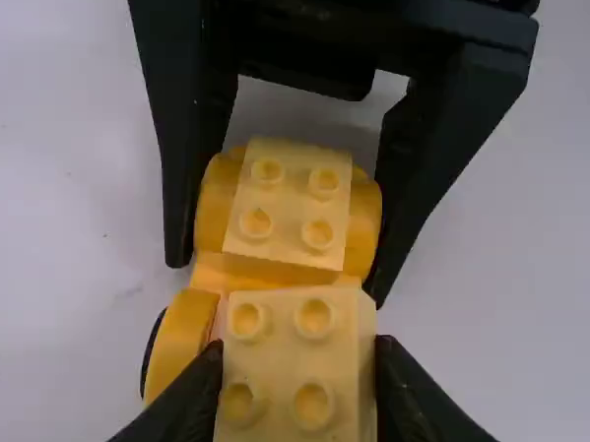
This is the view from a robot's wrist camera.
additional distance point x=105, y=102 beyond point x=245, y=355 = 8.2 cm
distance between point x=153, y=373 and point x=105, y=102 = 12.4 cm
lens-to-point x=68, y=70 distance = 17.3 cm
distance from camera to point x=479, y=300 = 14.3 cm
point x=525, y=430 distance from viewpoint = 12.5 cm
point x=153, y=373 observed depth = 9.4 cm
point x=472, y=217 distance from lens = 16.0 cm
